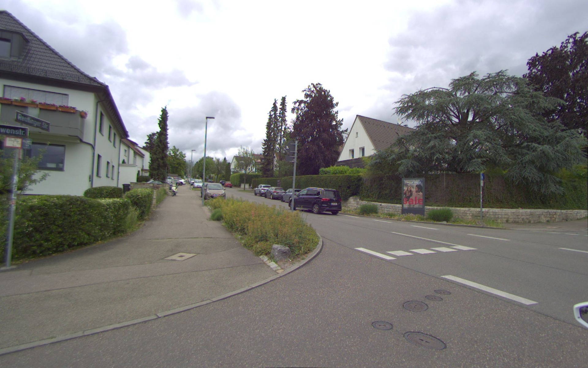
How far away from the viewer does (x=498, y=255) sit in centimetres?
734

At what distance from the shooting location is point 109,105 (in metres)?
20.7

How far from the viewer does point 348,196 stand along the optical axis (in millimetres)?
26353

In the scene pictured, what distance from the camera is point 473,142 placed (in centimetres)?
1965

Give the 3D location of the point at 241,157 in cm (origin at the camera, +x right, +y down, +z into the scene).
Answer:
(-993, -498, 5427)

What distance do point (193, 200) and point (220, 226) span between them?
13.4 m

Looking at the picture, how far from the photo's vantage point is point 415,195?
757 inches

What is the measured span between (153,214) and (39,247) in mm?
7547

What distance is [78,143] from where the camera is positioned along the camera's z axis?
17.1 m

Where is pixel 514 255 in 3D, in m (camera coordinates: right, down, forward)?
(5.31, 1.61, 7.34)

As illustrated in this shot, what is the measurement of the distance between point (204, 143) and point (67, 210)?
14.5 m

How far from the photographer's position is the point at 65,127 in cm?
1571

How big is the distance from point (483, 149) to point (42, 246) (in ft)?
73.2

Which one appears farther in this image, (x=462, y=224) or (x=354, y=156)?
(x=354, y=156)

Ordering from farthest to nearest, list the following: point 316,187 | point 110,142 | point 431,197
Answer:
point 316,187 → point 110,142 → point 431,197

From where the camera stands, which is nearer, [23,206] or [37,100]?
[23,206]

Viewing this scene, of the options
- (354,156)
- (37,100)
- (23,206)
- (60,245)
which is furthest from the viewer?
(354,156)

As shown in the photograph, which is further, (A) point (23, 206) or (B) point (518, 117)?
(B) point (518, 117)

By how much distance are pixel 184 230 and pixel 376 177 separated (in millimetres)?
18125

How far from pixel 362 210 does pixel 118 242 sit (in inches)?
595

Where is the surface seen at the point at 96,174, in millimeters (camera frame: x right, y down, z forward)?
(-13737, -806, 20764)

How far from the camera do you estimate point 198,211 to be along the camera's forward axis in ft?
55.4

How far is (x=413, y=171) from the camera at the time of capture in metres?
22.2
